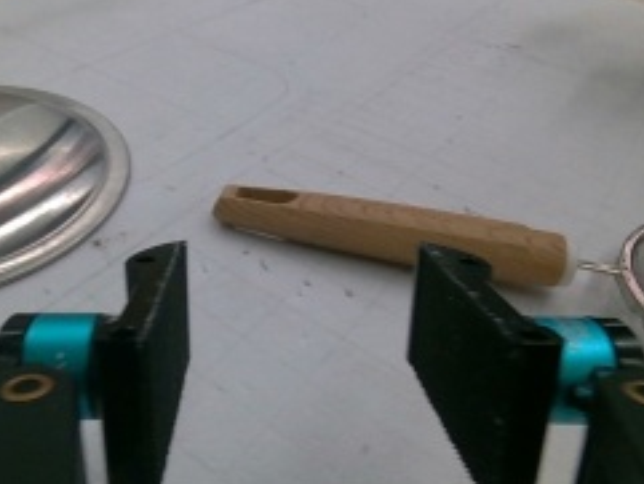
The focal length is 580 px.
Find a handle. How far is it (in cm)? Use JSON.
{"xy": [394, 225], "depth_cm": 19.6}
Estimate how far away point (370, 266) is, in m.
0.202
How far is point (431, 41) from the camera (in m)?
0.373
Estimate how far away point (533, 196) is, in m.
0.243
